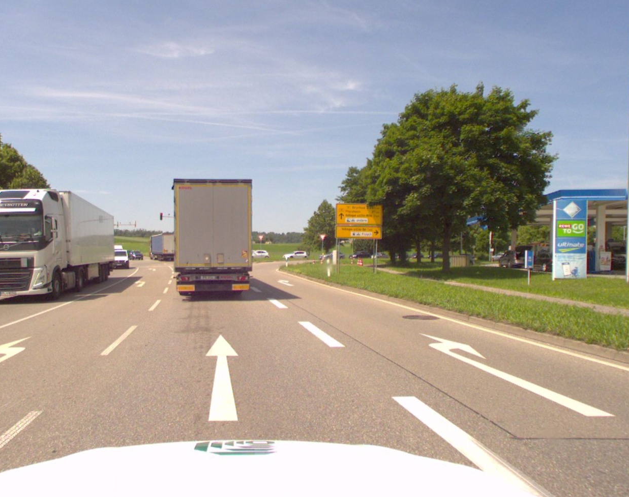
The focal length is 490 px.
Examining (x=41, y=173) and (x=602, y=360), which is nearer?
(x=602, y=360)

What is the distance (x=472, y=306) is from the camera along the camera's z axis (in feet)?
40.3

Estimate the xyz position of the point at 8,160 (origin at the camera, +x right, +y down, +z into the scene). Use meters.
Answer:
(-21.44, -6.11, 31.33)

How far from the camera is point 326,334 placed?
9496mm

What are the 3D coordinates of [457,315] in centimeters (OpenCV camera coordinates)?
(318, 154, 1223)

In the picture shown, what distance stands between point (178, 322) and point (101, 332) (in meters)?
2.05

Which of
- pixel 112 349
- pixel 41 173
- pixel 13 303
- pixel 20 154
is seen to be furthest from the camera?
pixel 20 154

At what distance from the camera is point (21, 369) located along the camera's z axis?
6032 millimetres

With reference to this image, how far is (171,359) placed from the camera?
6.94m

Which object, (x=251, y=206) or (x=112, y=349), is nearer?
(x=112, y=349)

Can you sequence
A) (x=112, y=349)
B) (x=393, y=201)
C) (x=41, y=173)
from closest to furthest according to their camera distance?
(x=112, y=349) < (x=393, y=201) < (x=41, y=173)

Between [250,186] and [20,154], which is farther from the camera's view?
[20,154]

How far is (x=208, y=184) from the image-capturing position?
50.5 ft

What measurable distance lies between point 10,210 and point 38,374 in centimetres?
1163

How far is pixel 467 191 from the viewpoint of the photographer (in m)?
27.6

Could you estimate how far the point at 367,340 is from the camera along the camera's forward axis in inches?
357

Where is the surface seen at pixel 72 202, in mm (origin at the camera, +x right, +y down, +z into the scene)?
(-9595, -1819, 18178)

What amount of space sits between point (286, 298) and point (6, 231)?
34.1ft

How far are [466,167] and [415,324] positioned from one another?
63.2 feet

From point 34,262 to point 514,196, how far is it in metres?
24.3

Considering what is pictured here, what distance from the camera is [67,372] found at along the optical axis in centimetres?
603

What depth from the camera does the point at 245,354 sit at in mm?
7455

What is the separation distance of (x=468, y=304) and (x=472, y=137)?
18375mm
